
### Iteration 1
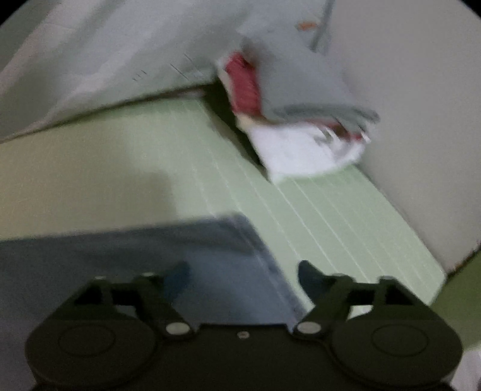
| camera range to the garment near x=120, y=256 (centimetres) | 19.9 |

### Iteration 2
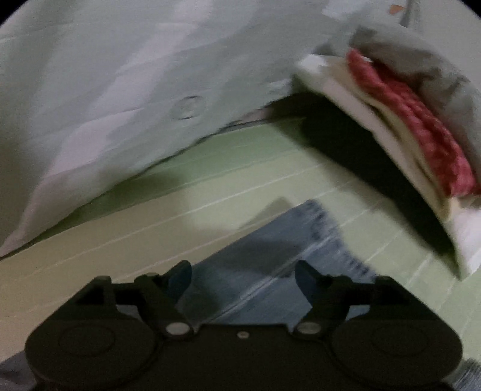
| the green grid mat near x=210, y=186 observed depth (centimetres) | 25.4 |

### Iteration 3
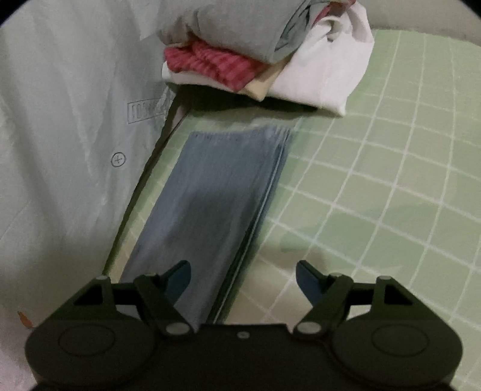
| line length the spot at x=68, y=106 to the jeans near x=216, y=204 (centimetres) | 28.2 |
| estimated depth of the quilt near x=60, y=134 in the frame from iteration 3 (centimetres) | 24.4 |
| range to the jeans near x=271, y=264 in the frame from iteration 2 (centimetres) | 17.4 |
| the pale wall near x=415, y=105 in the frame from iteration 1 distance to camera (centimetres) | 29.9 |
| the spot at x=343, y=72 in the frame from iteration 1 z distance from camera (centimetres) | 42.9 |
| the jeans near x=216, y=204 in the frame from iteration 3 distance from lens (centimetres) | 28.1 |
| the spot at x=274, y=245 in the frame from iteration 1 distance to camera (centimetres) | 25.7 |
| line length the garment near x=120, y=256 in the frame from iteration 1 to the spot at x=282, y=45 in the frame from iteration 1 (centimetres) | 41.3 |
